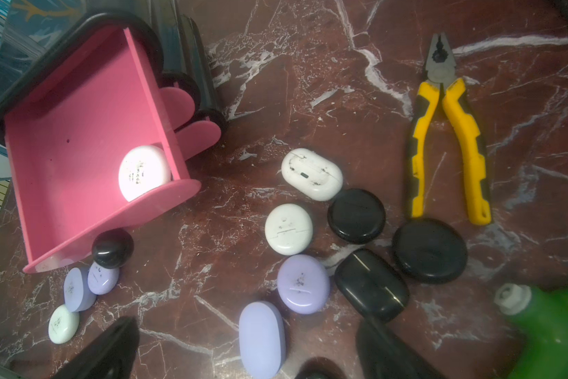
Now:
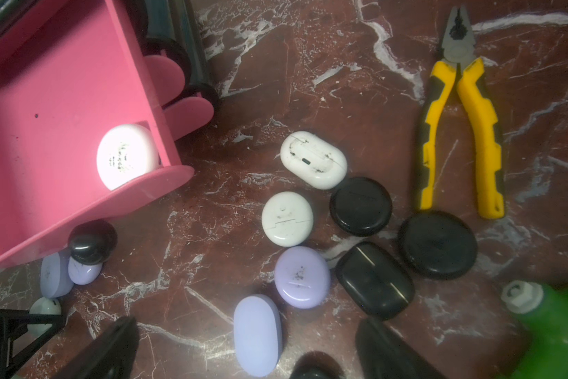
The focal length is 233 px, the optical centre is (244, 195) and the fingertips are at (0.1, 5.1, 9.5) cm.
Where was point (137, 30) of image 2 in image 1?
[154, 67]
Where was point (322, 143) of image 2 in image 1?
[319, 158]
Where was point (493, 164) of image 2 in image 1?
[478, 173]
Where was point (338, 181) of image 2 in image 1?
[335, 193]
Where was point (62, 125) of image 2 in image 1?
[89, 148]
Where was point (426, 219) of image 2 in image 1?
[418, 227]
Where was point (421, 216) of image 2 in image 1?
[413, 223]
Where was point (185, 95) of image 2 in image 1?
[195, 120]
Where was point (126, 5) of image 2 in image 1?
[145, 47]
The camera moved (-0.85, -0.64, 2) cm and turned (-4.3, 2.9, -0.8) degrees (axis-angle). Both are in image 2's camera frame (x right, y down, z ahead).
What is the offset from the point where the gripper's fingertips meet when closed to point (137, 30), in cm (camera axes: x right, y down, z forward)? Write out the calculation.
Match in image 1: (154, 67)
Lens distortion: small
With the camera's turn undone = (154, 67) rotated by (4.3, -2.9, 0.8) degrees = (138, 39)
Shift in y = 39 − 30 = 9 px, too small to triangulate
Estimated depth ≈ 18.1 cm
Right of the camera ≈ -8.3 cm
Down from the camera ≈ -11.9 cm
From the fingertips = (right, down, depth) − fingertips = (-8.3, -11.9, 18.1) − (0.1, 5.1, 9.5) = (-8.4, -17.0, 8.6) cm
Between the fingers? no
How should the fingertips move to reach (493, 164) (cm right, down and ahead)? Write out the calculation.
Match in image 1: (478, 173)
Lens distortion: small
With the camera's turn undone = (478, 173) rotated by (4.3, -2.9, 0.8) degrees = (458, 160)
Shift in x = 458 − 493 = -35 px
Pixels from centre = 458 − 244 = 214 px
Depth = (focal length × move right − pixels from centre × move ahead) / shift = (233 × (-0.85) − 214 × 2) / (-35) = (-198.05 − 428) / (-35) = -626.05 / (-35) = 17.9 cm
Right of the camera ≈ 19.2 cm
Down from the camera ≈ -2.2 cm
From the fingertips = (right, down, depth) − fingertips = (19.2, -2.2, 17.9) − (0.1, 5.1, 9.5) = (19.1, -7.3, 8.4) cm
Between the fingers? no
